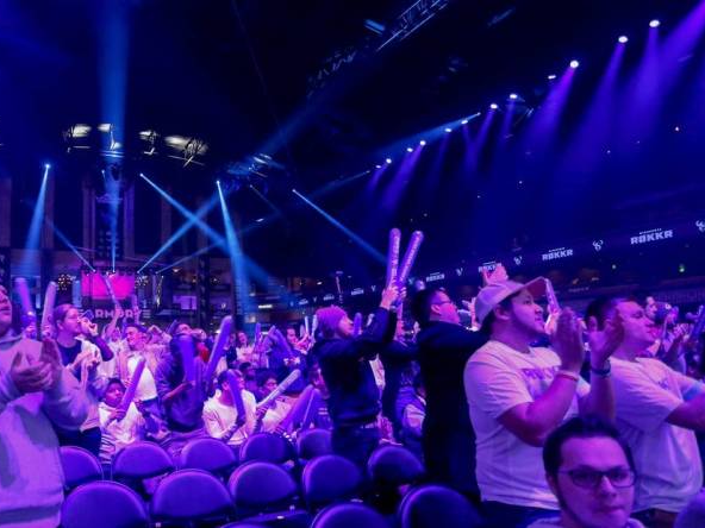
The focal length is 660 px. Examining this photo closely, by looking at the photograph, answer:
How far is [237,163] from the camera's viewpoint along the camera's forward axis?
71.0 ft

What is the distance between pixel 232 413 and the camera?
21.7 feet

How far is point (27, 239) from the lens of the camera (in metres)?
23.9

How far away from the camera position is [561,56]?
12566mm

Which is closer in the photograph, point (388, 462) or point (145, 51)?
point (388, 462)

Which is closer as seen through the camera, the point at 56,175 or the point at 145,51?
the point at 145,51

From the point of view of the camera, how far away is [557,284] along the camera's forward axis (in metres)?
17.8

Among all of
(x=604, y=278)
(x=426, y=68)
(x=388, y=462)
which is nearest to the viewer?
(x=388, y=462)

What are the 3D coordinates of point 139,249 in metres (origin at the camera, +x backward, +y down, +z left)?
(-25.64, -0.59, 8.37)

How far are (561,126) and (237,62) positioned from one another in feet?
25.9

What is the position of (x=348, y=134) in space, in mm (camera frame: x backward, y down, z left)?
(-18191, -3548, 124)

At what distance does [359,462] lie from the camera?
481 centimetres

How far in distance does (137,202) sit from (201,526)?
75.8ft

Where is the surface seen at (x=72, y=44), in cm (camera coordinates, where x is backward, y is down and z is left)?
(-1531, -519, 663)

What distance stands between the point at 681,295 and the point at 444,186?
314 inches

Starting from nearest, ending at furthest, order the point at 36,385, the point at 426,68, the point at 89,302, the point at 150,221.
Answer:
1. the point at 36,385
2. the point at 426,68
3. the point at 89,302
4. the point at 150,221

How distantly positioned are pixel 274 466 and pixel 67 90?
1663cm

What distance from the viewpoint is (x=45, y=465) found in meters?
2.11

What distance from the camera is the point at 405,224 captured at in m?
22.3

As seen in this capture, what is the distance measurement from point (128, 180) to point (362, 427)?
2139 centimetres

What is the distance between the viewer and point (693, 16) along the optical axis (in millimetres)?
11940

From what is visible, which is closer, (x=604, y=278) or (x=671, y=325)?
(x=671, y=325)

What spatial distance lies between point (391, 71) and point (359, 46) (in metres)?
0.88
